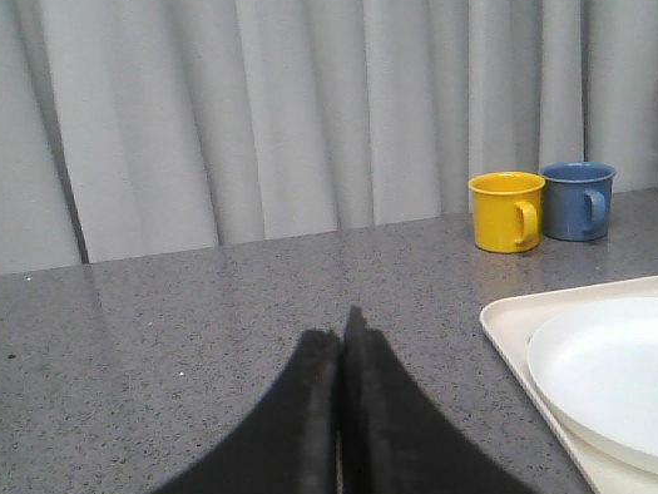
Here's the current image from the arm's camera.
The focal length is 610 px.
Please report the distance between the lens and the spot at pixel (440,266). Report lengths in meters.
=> 0.634 m
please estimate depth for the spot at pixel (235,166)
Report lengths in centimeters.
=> 74.0 cm
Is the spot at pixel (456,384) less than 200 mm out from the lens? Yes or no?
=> no
